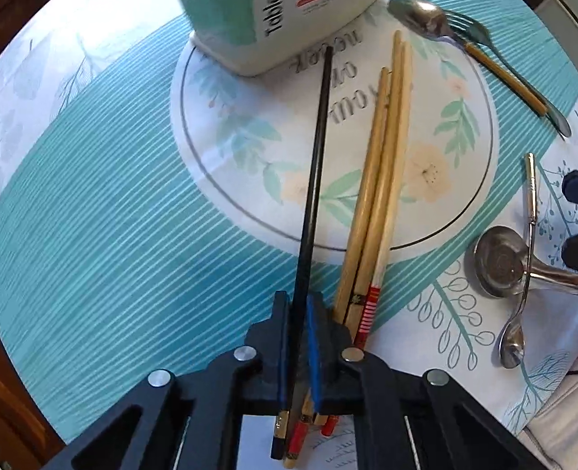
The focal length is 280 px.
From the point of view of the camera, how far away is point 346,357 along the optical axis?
85mm

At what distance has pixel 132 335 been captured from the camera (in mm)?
154

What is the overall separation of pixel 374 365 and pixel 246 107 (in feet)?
0.508

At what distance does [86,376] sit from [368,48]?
12.90 inches

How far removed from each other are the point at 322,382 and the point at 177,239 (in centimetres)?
11.9

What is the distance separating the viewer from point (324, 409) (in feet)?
0.240

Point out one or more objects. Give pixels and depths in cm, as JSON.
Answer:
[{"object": "black chopstick", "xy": [317, 171], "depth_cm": 15.5}]

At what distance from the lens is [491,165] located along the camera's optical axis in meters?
0.154

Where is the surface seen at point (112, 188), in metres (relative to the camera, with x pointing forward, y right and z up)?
(0.158, -0.120, 0.031)

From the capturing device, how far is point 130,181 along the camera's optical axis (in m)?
0.158

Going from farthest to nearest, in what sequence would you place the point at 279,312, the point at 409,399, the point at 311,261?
the point at 311,261, the point at 279,312, the point at 409,399

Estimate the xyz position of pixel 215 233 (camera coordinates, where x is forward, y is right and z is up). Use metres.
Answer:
(0.156, -0.043, 0.001)

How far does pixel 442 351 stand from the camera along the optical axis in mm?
150

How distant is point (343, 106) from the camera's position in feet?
0.512

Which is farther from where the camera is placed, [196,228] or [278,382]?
[196,228]

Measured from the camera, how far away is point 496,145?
15.4cm

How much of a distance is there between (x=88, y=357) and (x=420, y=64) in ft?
1.088

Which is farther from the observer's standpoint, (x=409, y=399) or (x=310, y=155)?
(x=310, y=155)
